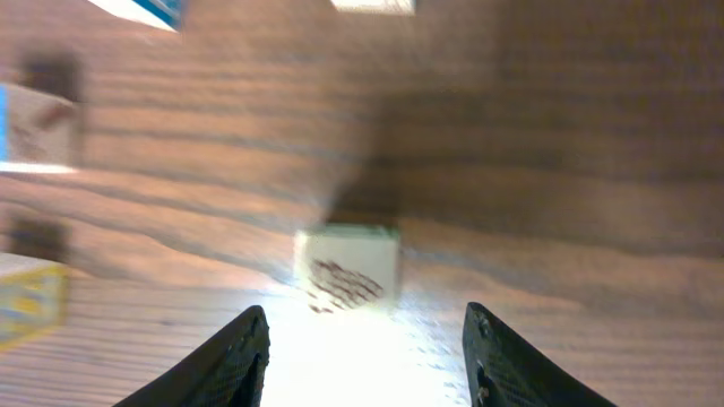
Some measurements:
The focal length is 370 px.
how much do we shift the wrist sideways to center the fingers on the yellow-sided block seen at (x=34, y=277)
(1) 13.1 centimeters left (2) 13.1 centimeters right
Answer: (1)
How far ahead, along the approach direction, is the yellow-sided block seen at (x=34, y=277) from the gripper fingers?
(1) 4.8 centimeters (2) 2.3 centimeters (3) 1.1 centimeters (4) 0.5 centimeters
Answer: (1)
